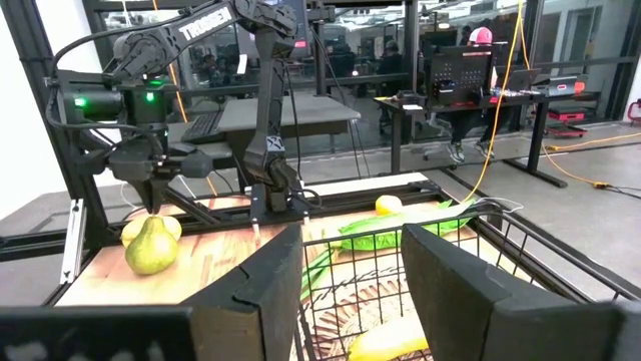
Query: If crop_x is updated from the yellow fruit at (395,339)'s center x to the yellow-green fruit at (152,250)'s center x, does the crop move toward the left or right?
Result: left
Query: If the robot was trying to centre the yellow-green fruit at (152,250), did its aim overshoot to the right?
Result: yes
